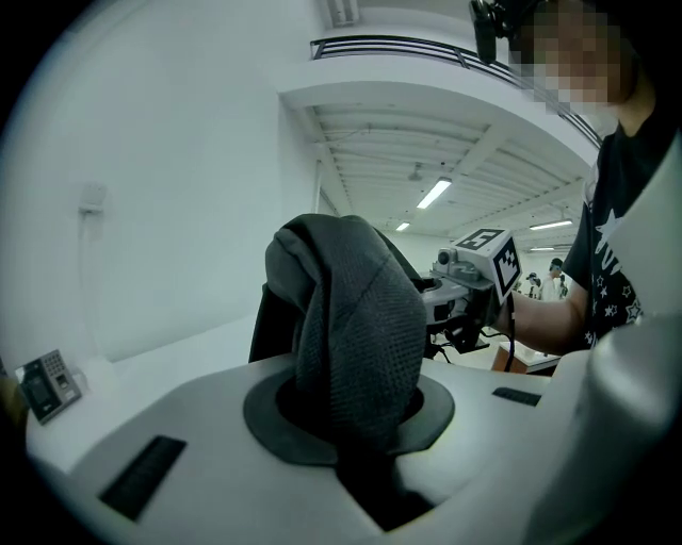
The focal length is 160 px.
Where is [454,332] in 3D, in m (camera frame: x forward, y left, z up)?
(0.175, -0.144, -0.079)

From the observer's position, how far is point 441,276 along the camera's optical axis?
202mm

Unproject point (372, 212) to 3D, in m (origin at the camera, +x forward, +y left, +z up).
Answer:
(4.615, -0.901, 1.775)

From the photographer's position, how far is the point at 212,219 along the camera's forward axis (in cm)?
64.7

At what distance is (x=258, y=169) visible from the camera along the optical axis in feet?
3.013

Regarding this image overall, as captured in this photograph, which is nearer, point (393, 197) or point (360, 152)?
point (360, 152)

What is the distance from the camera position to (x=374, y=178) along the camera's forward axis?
274.5 cm

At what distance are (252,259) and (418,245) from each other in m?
4.929

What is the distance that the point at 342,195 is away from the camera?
11.322 feet

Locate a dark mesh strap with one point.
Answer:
(352,331)

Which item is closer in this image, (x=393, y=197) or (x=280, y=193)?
(x=280, y=193)

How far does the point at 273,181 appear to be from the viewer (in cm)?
111.9

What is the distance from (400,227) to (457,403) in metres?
5.110

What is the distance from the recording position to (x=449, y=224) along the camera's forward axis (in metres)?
4.508

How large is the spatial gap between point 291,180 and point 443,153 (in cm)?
203.8

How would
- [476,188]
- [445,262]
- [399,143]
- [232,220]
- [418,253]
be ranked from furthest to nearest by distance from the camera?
[418,253]
[476,188]
[399,143]
[232,220]
[445,262]

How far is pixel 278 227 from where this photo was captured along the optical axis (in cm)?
130.2

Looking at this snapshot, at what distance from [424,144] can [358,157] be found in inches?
38.58
